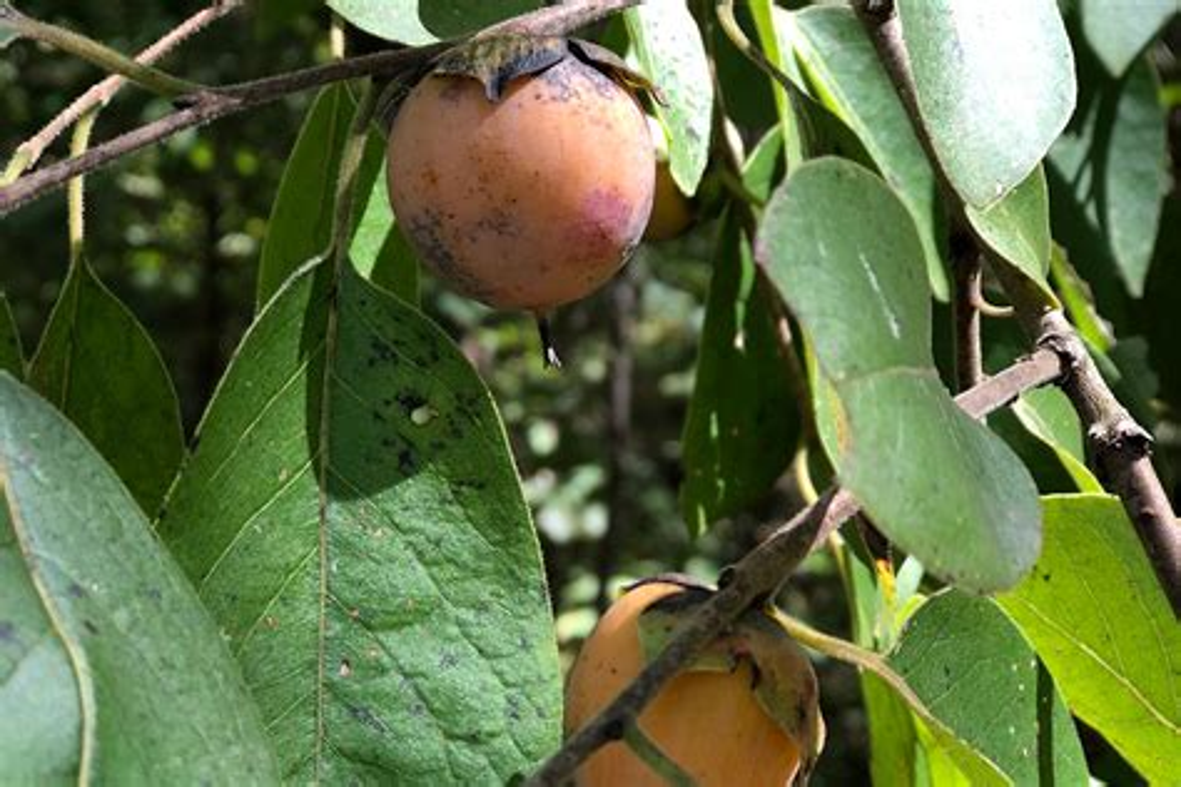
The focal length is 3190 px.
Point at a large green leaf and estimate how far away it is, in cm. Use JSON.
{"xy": [895, 379], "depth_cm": 36.7}
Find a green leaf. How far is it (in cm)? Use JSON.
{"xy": [369, 544], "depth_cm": 43.8}
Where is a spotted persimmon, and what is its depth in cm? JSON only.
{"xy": [524, 178], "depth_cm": 41.5}
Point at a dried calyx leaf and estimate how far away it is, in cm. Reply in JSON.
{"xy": [529, 61], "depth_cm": 42.1}
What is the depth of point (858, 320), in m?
0.36
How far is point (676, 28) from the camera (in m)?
0.45
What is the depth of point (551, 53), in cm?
42.3
